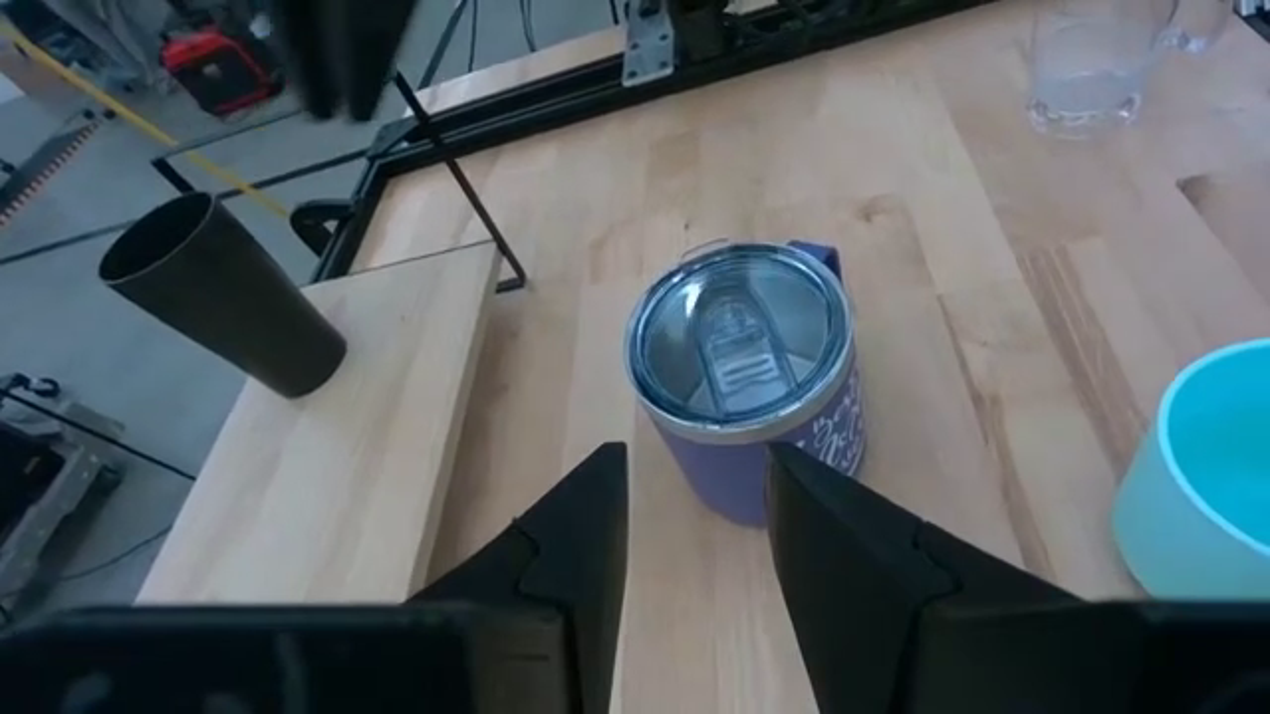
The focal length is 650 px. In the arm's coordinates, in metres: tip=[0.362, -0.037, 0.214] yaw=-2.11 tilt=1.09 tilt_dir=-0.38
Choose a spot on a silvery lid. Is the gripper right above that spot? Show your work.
Silvery lid: at (739, 330)
Going straight down, the gripper lands: below the picture
Error right in the picture ≈ -0.001 m
Error up in the picture ≈ 0.137 m
Picture right, in the arm's axes = (cos(yaw), sin(yaw)) = (cos(-2.11), sin(-2.11)) = (-0.513, -0.858)
Picture up, in the arm's axes = (-sin(yaw), cos(yaw)) = (0.858, -0.513)
Move = error right × picture right + error up × picture up = -0.001 × (-0.513, -0.858) + 0.137 × (0.858, -0.513) = (0.118, -0.069) m
New position = tip + move = (0.362, -0.037) + (0.118, -0.069) = (0.480, -0.106) m
Length of the move = √(0.118² + (-0.069)²) = 0.137 m
Lined up (within 0.02 m)? 0.137 ≥ 0.02, so no
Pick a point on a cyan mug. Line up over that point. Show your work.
Cyan mug: at (1193, 502)
Going straight down, the gripper lands: below the picture
Error right in the picture ≈ 0.129 m
Error up in the picture ≈ 0.039 m
Picture right, in the arm's axes = (cos(yaw), sin(yaw)) = (cos(-2.11), sin(-2.11)) = (-0.513, -0.858)
Picture up, in the arm's axes = (-sin(yaw), cos(yaw)) = (0.858, -0.513)
Move = error right × picture right + error up × picture up = 0.129 × (-0.513, -0.858) + 0.039 × (0.858, -0.513) = (-0.033, -0.131) m
New position = tip + move = (0.362, -0.037) + (-0.033, -0.131) = (0.329, -0.168) m
Length of the move = √((-0.033)² + (-0.131)²) = 0.135 m
Lined up before moving (within 0.02 m)? 0.135 ≥ 0.02, so no
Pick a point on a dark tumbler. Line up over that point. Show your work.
Dark tumbler: at (187, 264)
Going straight down, the gripper lands: below the picture
Error right in the picture ≈ -0.286 m
Error up in the picture ≈ 0.212 m
Picture right, in the arm's axes = (cos(yaw), sin(yaw)) = (cos(-2.11), sin(-2.11)) = (-0.513, -0.858)
Picture up, in the arm's axes = (-sin(yaw), cos(yaw)) = (0.858, -0.513)
Move = error right × picture right + error up × picture up = -0.286 × (-0.513, -0.858) + 0.212 × (0.858, -0.513) = (0.329, 0.137) m
New position = tip + move = (0.362, -0.037) + (0.329, 0.137) = (0.691, 0.100) m
Length of the move = √(0.329² + 0.137²) = 0.356 m
Lined up before moving (within 0.02 m)? 0.356 ≥ 0.02, so no
